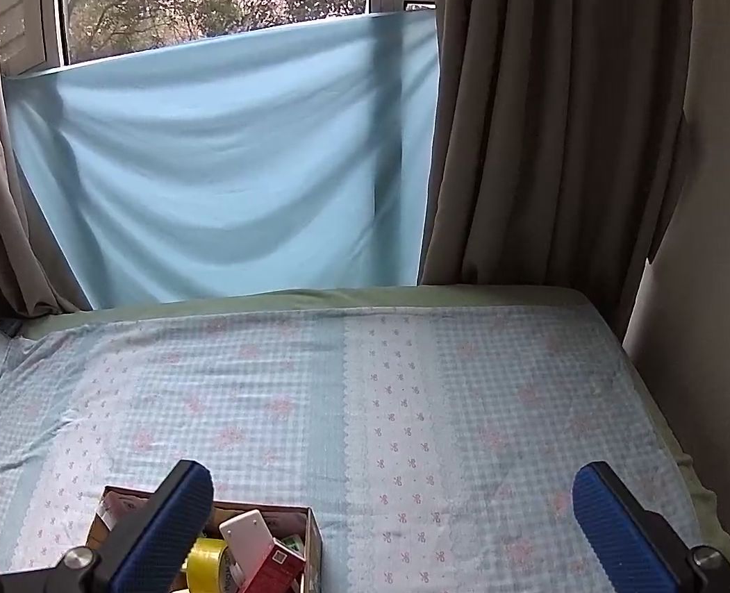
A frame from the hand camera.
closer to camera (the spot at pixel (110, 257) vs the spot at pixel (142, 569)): spot at pixel (142, 569)
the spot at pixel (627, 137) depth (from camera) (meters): 0.778
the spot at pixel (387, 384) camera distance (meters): 0.764
